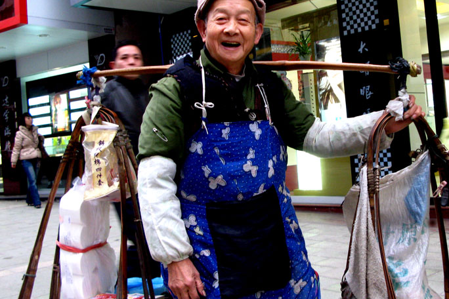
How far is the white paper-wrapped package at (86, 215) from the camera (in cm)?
252.1
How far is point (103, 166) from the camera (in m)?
2.402
